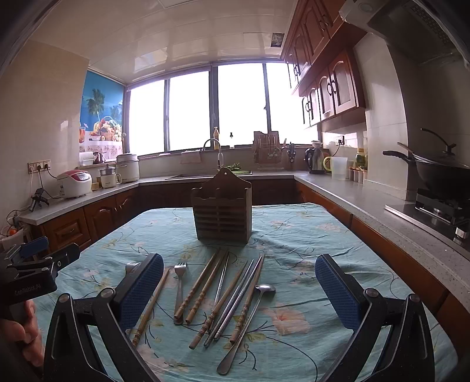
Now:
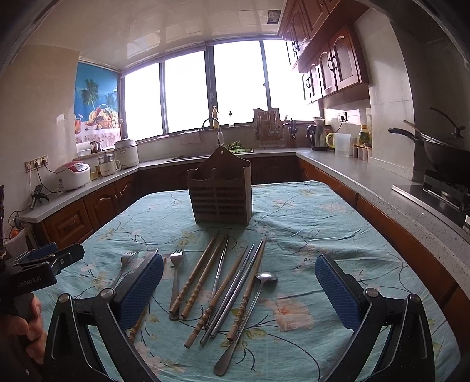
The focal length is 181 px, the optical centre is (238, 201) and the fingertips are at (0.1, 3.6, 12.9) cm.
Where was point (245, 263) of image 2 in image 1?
[245, 276]
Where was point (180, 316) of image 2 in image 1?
[184, 321]
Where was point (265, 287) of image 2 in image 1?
[264, 297]
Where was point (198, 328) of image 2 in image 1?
[202, 331]
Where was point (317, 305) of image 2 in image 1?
[313, 312]
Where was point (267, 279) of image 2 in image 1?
[266, 289]
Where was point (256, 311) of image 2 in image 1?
[256, 317]
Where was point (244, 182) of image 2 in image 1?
[245, 203]
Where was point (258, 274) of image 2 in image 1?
[258, 286]
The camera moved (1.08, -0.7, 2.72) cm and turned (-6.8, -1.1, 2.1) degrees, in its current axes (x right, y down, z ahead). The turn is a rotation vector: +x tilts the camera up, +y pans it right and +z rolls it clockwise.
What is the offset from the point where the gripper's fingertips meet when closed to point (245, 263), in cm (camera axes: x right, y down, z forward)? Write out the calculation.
Same point in image 1: (245, 276)
Lens distortion: too large to triangulate
Depth ≈ 27.8 cm
Right of the camera ≈ 1.1 cm
Down from the camera ≈ 10.0 cm
Offset = (right, down, depth) − fingertips = (1.1, 10.0, 27.8) − (0.1, 3.6, 12.9) = (1.0, 6.4, 14.9) cm
Between the fingers? no
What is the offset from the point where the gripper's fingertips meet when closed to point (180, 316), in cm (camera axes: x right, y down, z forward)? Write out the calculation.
Same point in image 1: (184, 321)
Lens distortion: too large to triangulate
Depth ≈ 18.6 cm
Right of the camera ≈ -7.3 cm
Down from the camera ≈ 14.6 cm
Offset = (right, down, depth) − fingertips = (-7.3, 14.6, 18.6) − (0.1, 3.6, 12.9) = (-7.4, 11.0, 5.7) cm
Between the fingers? no
